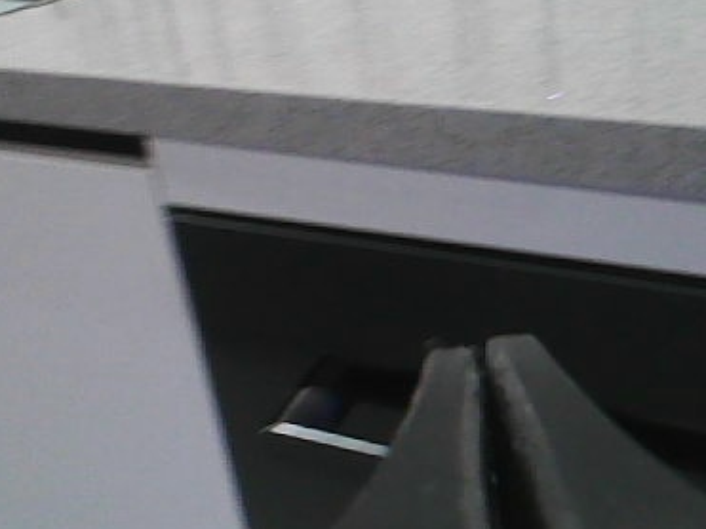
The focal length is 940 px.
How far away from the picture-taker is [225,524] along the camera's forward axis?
77.5 centimetres

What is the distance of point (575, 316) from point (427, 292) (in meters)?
0.089

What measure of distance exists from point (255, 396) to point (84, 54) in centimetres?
26.2

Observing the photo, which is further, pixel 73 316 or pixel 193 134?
pixel 73 316

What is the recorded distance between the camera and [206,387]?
0.699m

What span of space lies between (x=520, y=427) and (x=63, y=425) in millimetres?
764

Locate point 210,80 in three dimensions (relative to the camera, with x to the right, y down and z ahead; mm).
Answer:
(-84, -109, 557)

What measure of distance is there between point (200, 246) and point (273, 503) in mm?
223

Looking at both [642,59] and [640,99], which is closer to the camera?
[640,99]

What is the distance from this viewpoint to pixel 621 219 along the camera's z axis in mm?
470

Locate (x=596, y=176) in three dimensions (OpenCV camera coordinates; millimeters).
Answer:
(122, -44, 462)

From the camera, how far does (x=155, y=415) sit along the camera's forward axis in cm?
74.5

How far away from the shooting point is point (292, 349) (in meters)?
0.637

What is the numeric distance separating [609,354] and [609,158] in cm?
12.3

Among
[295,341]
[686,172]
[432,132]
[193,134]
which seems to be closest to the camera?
[686,172]

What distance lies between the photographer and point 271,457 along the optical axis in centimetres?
70.9

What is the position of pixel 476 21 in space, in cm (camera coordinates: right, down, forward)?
(8.0, -15.8, 59.9)

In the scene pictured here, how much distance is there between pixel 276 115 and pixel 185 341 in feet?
0.713

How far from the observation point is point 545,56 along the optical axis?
1.740 ft

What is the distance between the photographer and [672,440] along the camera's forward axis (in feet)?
1.748

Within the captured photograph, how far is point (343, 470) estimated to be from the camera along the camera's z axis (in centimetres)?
68.0

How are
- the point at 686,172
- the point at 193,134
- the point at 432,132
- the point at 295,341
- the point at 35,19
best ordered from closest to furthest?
the point at 686,172
the point at 432,132
the point at 193,134
the point at 295,341
the point at 35,19

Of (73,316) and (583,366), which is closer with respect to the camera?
(583,366)
